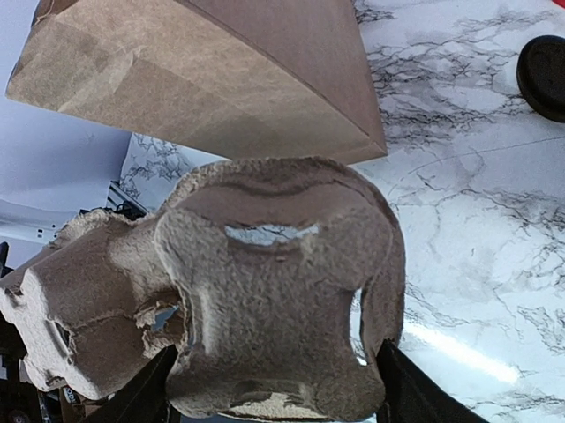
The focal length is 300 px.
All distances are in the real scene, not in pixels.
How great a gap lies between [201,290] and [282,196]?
35mm

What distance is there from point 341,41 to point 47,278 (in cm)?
26.2

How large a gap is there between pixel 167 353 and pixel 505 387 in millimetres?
311

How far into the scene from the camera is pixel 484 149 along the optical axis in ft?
0.786

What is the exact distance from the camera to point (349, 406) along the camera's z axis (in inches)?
2.63

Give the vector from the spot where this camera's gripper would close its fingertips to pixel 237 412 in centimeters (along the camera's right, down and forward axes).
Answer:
(-1.2, 0.9, -1.7)

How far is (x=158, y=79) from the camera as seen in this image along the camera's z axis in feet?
0.487

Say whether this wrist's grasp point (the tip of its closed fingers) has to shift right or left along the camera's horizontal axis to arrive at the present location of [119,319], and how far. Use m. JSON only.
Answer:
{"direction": "left", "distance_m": 0.063}

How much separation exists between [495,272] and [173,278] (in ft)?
0.915

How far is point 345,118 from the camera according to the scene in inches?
8.05

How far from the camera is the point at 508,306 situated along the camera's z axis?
21.5cm

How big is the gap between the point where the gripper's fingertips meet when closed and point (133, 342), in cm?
6.0

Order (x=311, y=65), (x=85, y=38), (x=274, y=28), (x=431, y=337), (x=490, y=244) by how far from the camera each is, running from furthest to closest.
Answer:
1. (x=431, y=337)
2. (x=490, y=244)
3. (x=311, y=65)
4. (x=274, y=28)
5. (x=85, y=38)

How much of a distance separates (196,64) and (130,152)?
0.597m

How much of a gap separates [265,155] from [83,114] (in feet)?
0.534

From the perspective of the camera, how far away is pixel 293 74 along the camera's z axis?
14.8 centimetres

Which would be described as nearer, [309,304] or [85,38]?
[309,304]

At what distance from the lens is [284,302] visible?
7.0 centimetres

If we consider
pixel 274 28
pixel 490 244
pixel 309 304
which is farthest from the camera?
pixel 490 244

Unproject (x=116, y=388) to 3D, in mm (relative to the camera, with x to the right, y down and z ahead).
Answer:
(-66, 75, 100)

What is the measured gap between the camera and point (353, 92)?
0.232 metres

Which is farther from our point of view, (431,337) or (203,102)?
(431,337)

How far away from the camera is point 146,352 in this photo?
0.109 metres

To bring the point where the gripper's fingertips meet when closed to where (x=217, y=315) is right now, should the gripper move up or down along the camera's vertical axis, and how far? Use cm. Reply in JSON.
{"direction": "up", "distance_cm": 2.6}

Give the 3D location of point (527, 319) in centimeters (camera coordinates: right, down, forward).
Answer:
(23.3, 10.2, 20.1)

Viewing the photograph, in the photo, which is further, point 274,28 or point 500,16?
point 500,16

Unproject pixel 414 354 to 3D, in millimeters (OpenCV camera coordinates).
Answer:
(142, 149, 265)
